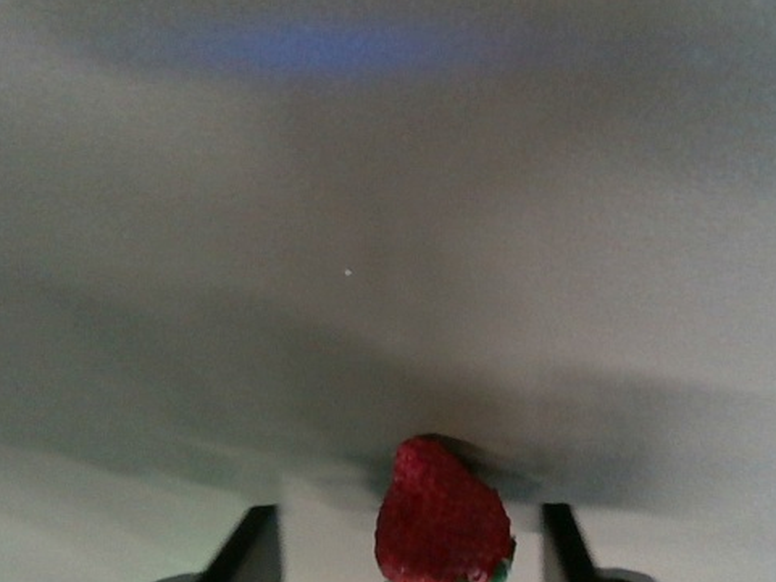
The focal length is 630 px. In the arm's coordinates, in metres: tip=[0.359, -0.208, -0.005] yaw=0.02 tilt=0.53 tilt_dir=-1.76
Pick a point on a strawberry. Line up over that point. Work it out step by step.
Strawberry: pixel (442, 524)
Where the gripper would land: (411, 532)
Gap right in the image ≈ 0.010 m
Gap up in the image ≈ 0.022 m
Image right, in the arm's axes = (cos(yaw), sin(yaw)) = (cos(0.02), sin(0.02)) = (1.000, 0.020)
Image up, in the arm's axes = (-sin(yaw), cos(yaw)) = (-0.020, 1.000)
Move = gap right × image right + gap up × image up = 0.010 × (1.000, 0.020) + 0.022 × (-0.020, 1.000) = (0.010, 0.022) m
Goal = tip + move = (0.359, -0.208) + (0.010, 0.022) = (0.369, -0.186) m
Length of the move = √(0.010² + 0.022²) = 0.024 m
Already lined up (within 0.02 m)? 0.024 ≥ 0.02, so no
